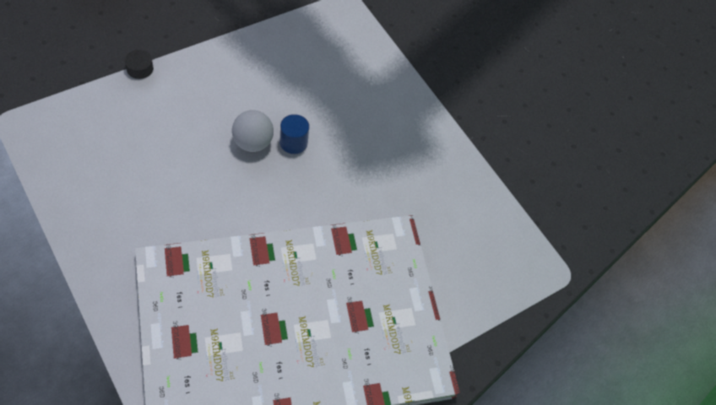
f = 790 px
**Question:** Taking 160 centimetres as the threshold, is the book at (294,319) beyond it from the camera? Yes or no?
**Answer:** no

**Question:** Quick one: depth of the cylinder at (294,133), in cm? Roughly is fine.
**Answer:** about 72 centimetres

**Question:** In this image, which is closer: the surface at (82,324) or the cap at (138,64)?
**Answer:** the cap at (138,64)

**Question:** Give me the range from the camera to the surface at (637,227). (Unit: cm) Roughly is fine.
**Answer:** about 74 centimetres

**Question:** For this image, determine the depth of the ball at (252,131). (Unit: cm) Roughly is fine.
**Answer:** about 71 centimetres

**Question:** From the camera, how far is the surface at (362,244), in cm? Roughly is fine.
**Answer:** about 68 centimetres

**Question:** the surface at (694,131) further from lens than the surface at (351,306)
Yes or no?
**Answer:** yes

